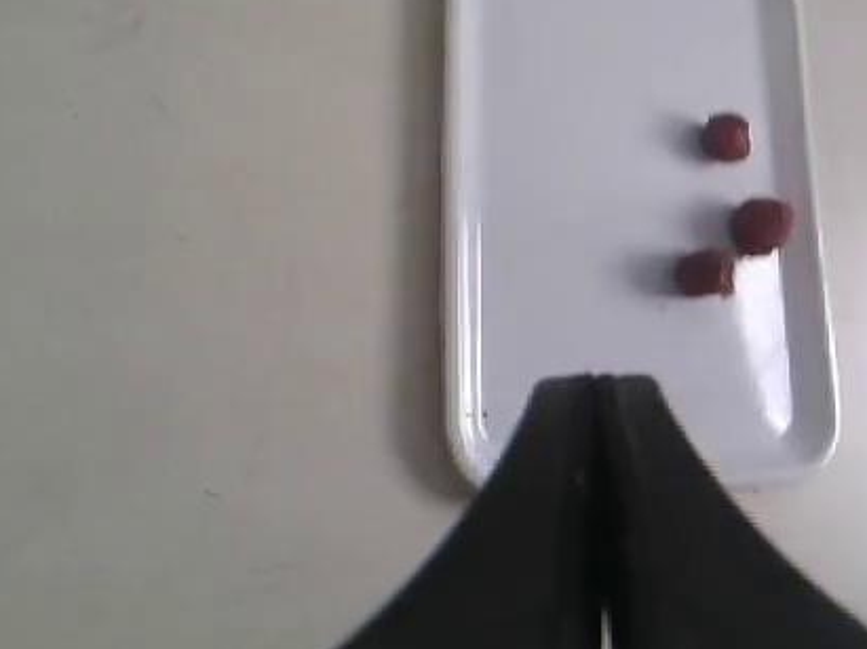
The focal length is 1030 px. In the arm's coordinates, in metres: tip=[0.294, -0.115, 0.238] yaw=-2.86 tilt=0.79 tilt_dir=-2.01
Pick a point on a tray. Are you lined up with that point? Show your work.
Tray: at (606, 28)
Going straight down, the gripper lands at: (134, 411)
Offset right in the image: about 0.184 m
Offset up in the image: about 0.165 m
Image right, in the arm's axes = (cos(yaw), sin(yaw)) = (cos(-2.86), sin(-2.86)) = (-0.961, -0.278)
Image up, in the arm's axes = (-sin(yaw), cos(yaw)) = (0.278, -0.961)
Move = offset right * image right + offset up * image up = 0.184 * (-0.961, -0.278) + 0.165 * (0.278, -0.961) = (-0.131, -0.210) m
Target = tip + move = (0.294, -0.115) + (-0.131, -0.210) = (0.163, -0.325) m
Length of the move = sqrt((-0.131)^2 + (-0.210)^2) = 0.248 m
Lined up (within 0.02 m)? 0.248 >= 0.02, so no
